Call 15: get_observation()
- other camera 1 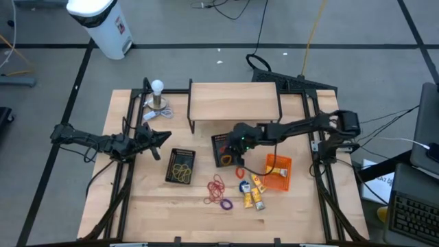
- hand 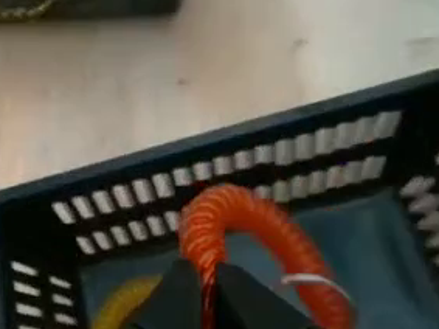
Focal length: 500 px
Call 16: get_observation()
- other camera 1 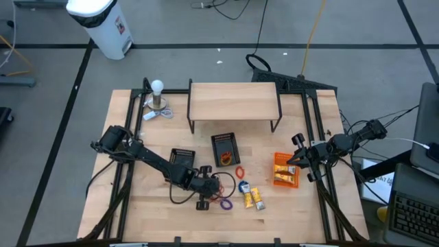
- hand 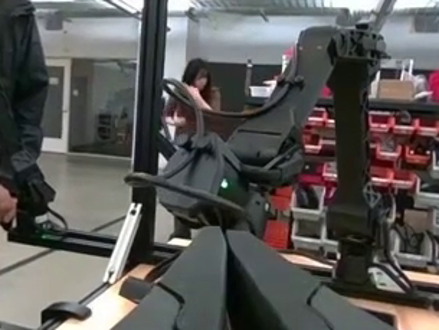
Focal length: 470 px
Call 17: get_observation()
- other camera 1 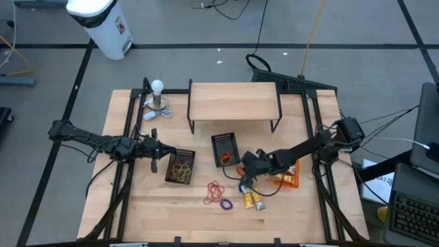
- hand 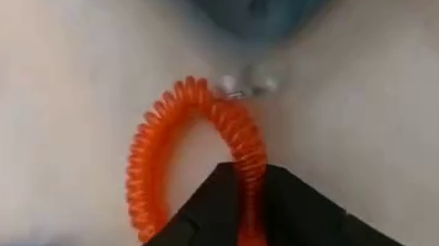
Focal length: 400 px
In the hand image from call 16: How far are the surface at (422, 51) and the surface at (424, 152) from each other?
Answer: Somewhere around 238.7 centimetres.
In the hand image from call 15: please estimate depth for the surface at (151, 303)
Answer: Close to 8.0 centimetres.
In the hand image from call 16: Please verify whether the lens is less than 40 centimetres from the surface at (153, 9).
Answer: no
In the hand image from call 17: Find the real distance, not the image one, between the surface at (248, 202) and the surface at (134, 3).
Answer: The distance is about 6.2 centimetres.
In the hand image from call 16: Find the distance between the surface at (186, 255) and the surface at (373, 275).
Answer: roughly 74.3 centimetres
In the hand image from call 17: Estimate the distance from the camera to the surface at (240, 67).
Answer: Estimated at 10.4 centimetres.
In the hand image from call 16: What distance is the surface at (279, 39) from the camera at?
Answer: 458.8 centimetres, roughly.
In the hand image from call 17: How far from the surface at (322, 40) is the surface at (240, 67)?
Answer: About 2.2 centimetres apart.
